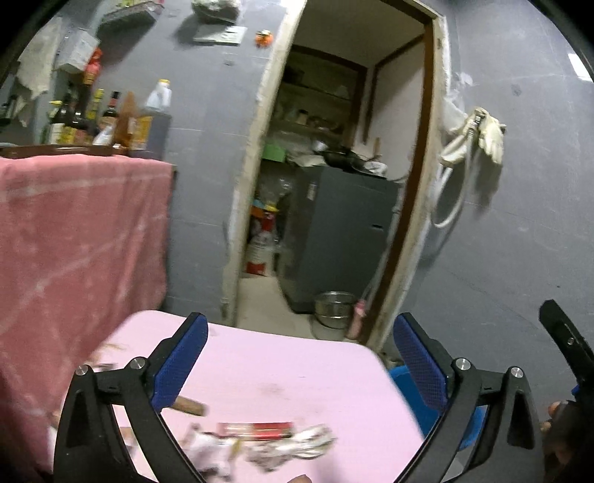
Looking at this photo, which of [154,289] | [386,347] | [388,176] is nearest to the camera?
[154,289]

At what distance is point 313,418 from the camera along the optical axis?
22.7cm

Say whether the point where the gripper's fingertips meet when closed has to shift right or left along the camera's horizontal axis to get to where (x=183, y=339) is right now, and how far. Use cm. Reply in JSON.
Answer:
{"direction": "left", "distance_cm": 4.8}

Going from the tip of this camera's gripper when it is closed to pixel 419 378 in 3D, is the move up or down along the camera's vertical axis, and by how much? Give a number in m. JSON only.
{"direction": "down", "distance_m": 0.018}

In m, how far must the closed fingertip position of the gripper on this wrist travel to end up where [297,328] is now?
1.139

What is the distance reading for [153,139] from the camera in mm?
450

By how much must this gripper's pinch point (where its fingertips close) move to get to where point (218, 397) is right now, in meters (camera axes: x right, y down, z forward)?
(-0.099, 0.148, 0.096)

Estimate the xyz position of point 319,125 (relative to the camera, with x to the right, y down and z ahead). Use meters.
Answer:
(0.194, -1.144, 1.858)

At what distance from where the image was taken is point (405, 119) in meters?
1.197

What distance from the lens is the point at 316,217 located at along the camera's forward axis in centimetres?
115.1

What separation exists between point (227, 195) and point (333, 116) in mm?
1681

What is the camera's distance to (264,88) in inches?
23.61

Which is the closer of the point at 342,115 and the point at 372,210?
the point at 372,210

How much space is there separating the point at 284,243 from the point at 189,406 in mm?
1464

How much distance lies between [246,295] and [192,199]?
0.889m

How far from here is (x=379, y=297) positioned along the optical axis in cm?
104.6

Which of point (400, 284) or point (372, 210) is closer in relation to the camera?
point (400, 284)

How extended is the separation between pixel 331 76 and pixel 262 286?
6.574 ft

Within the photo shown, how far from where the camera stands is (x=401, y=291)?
0.950 meters

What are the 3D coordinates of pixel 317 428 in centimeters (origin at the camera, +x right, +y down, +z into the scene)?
(2.1, 19.4, 19.2)

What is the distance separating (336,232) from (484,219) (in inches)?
29.62

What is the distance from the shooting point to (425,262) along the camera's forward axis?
2.993ft

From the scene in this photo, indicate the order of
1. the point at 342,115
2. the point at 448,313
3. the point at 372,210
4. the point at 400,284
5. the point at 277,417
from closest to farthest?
the point at 277,417 < the point at 448,313 < the point at 400,284 < the point at 372,210 < the point at 342,115

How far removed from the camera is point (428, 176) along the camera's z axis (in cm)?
80.6

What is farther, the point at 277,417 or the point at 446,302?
the point at 446,302

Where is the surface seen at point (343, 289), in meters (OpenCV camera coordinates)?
(0.267, 0.236, 1.320)

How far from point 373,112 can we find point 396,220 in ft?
3.596
